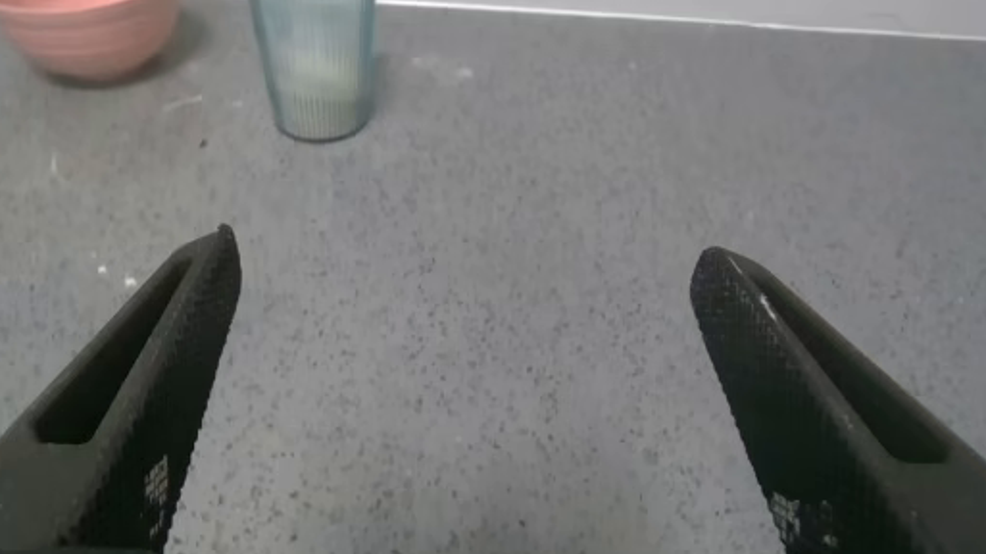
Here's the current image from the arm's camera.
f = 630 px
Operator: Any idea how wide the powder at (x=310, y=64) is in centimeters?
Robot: 6.4 centimetres
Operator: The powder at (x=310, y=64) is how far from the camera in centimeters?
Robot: 40.4 centimetres
